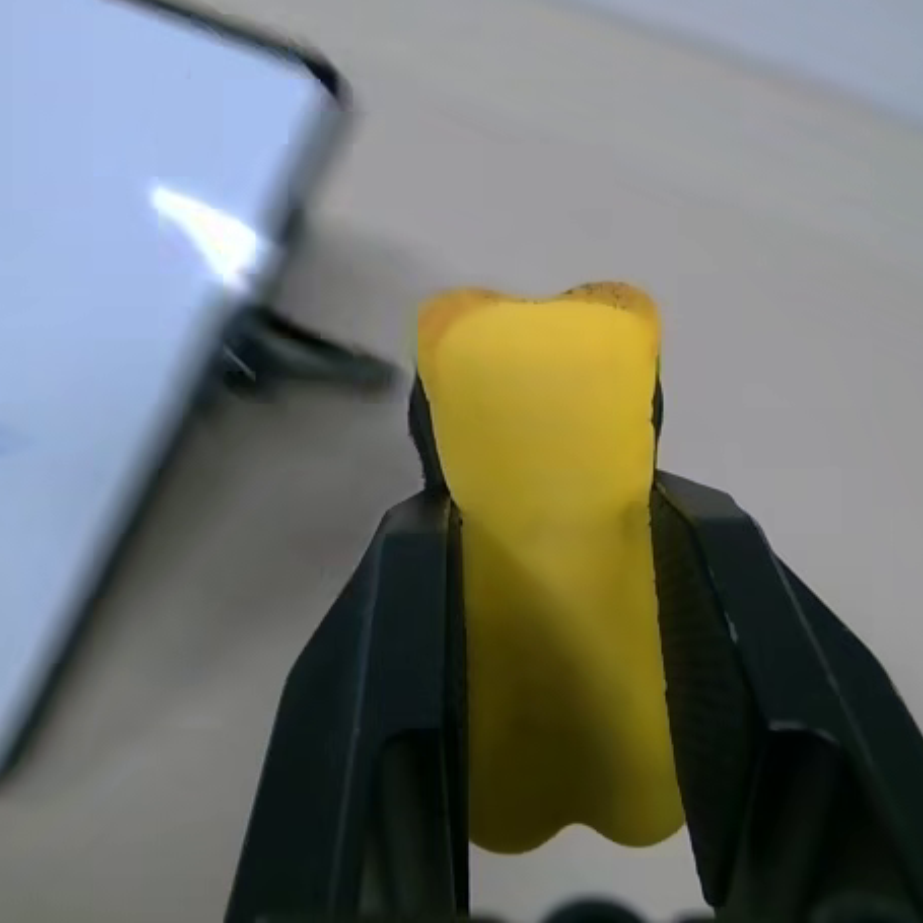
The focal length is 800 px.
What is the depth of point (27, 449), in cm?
18.3
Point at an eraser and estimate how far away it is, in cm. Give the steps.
Position in the image: (554, 579)
Edge pixels: (536, 301), (561, 828)
Size in the image = sqrt((561 - 536)^2 + (828 - 301)^2) = 528 px
True size ≈ 6.0 cm
Distance from the camera = focal length * true size / size in the image = 800 * 6.0 / 528 = 9.1 cm
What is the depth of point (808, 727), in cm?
6.0
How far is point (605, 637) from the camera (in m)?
0.088
